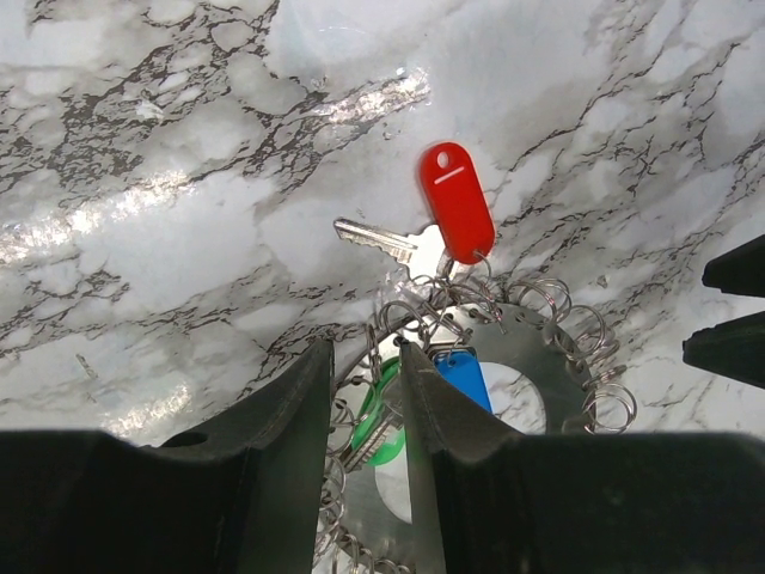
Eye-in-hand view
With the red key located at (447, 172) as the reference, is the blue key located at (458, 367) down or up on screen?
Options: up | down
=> down
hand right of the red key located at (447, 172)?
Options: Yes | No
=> No
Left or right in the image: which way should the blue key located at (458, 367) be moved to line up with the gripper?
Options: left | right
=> left
